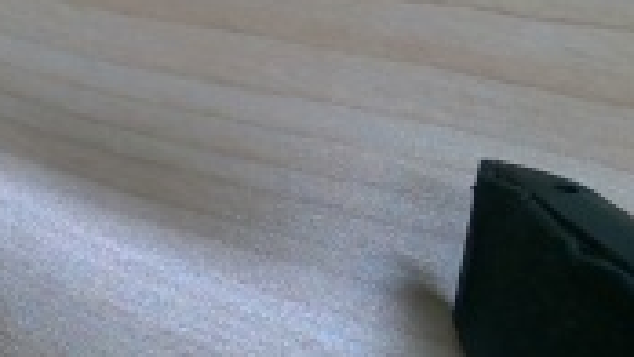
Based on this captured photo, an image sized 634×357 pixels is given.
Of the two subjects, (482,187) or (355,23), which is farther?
(355,23)

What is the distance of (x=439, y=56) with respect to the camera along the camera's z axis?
13.4cm

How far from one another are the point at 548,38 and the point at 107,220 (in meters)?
0.078

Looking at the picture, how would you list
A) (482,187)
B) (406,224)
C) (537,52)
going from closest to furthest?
1. (482,187)
2. (406,224)
3. (537,52)

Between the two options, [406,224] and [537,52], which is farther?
[537,52]

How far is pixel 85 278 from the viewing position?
0.340 ft

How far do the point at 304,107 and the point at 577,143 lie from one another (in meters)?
0.041

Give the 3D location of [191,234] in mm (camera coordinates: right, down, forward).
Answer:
(-18, 8, 110)

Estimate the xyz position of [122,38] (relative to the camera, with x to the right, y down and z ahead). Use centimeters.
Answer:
(-3.1, -2.3, 12.4)

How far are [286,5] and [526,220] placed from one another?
0.063 m

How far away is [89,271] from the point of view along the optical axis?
0.104 metres

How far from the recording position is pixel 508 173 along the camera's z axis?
94mm

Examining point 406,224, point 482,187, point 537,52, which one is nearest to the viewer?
point 482,187

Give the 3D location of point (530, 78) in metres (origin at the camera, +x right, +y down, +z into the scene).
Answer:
(0.032, -0.016, 0.135)

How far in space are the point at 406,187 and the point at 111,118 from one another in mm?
45

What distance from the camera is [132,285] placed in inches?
4.12

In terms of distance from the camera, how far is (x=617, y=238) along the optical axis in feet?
0.264

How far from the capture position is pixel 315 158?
12.0cm

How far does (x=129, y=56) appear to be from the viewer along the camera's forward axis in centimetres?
12.2

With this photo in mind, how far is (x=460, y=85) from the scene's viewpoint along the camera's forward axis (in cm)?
13.2

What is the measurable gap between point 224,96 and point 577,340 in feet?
0.208
